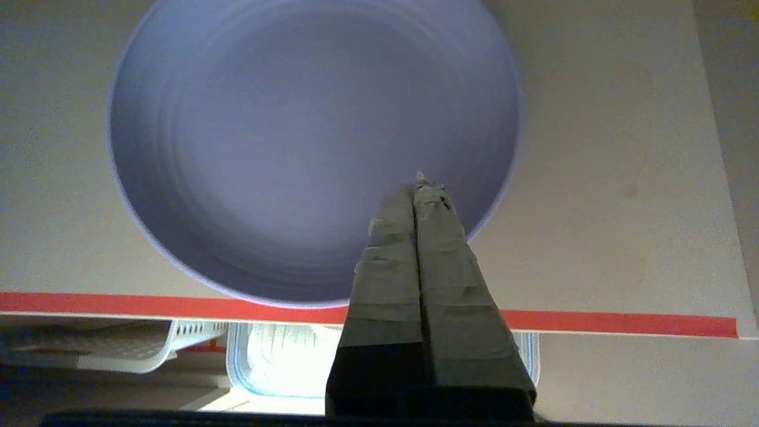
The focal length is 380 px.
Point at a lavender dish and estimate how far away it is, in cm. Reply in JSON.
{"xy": [308, 147], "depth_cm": 20.9}
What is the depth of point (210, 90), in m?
0.213
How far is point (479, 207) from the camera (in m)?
0.180
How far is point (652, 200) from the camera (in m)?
0.206
